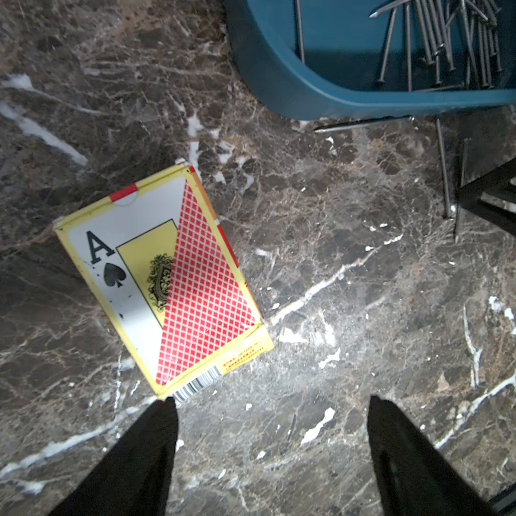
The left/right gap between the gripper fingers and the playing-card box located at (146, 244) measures 6 cm to the left.
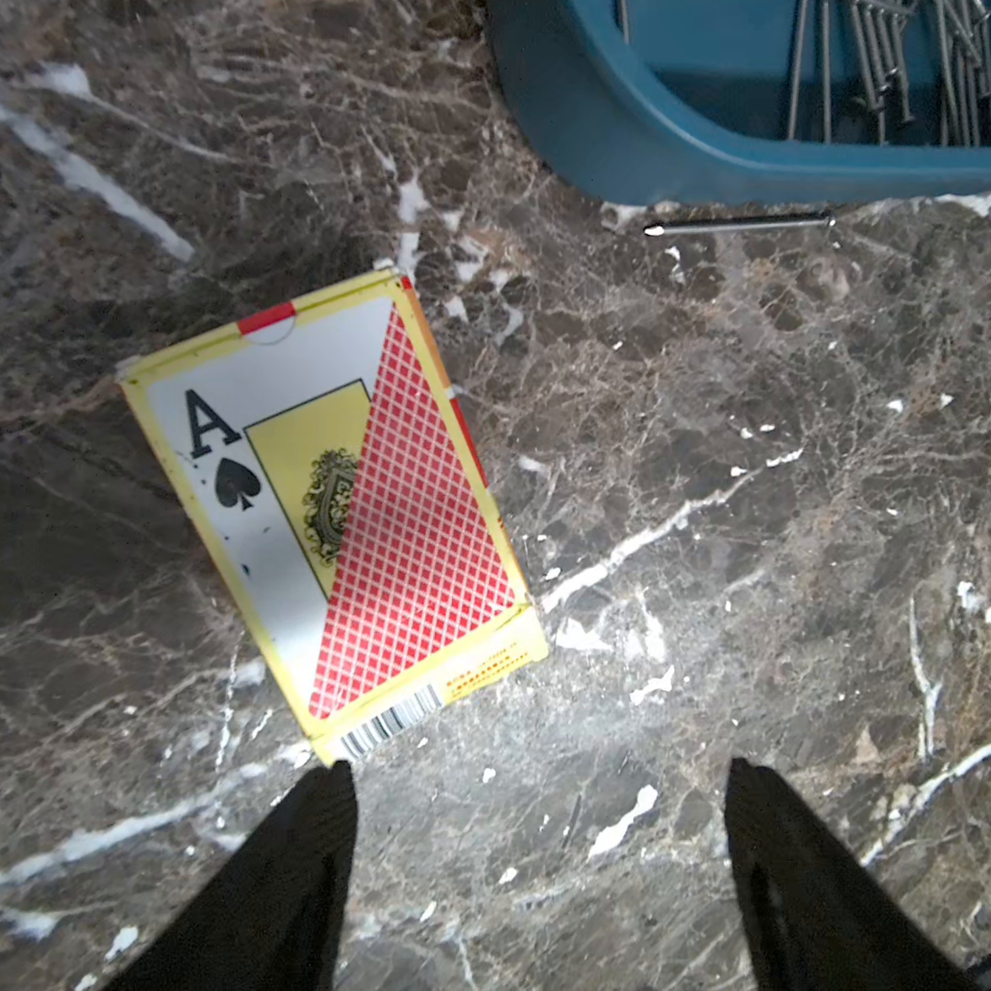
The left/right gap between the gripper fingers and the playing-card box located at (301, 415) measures 6 cm to the left.
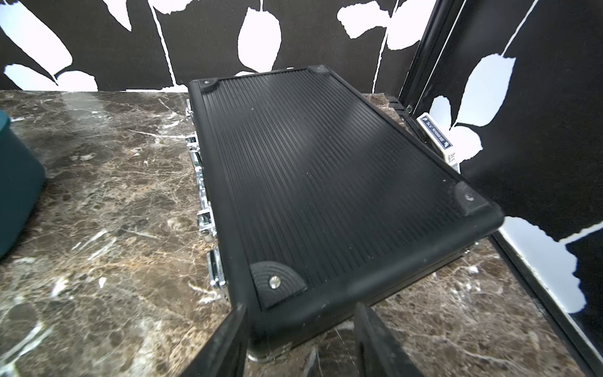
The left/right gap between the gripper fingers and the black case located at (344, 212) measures 3 cm to the right.
